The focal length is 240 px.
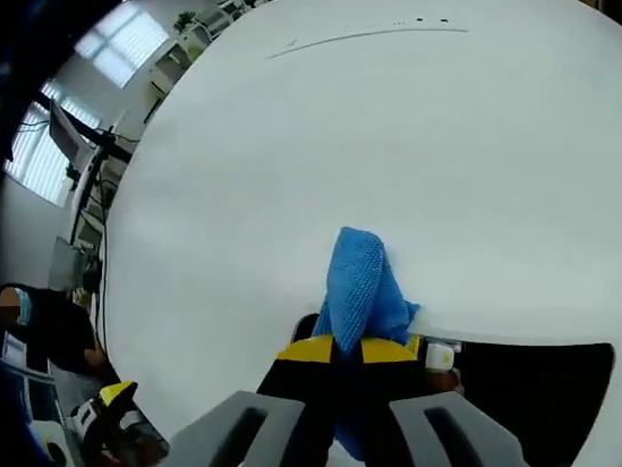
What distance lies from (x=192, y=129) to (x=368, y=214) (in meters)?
0.361

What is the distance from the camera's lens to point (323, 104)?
0.747 feet

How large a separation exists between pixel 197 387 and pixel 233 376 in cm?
6.1

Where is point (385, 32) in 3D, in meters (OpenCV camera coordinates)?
(0.100, -0.292, 0.240)

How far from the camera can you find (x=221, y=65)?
1.470 feet

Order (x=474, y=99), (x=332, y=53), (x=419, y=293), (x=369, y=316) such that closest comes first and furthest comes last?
(x=369, y=316), (x=419, y=293), (x=474, y=99), (x=332, y=53)

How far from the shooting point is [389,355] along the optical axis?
0.276 ft

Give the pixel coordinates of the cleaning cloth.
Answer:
[358, 288]

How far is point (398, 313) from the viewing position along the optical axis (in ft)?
0.352

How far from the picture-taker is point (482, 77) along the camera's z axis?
15.7 centimetres

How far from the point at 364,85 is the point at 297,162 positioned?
11.4 centimetres

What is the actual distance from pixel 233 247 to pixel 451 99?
0.246 metres

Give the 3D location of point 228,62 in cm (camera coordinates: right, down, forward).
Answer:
(-20.6, -39.7, 43.2)

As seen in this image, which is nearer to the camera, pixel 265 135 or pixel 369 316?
pixel 369 316

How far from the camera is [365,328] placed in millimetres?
104

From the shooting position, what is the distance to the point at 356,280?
10.5 cm

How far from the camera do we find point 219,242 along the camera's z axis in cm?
22.6

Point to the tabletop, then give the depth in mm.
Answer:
[411, 147], 168 mm

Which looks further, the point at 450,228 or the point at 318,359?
the point at 450,228
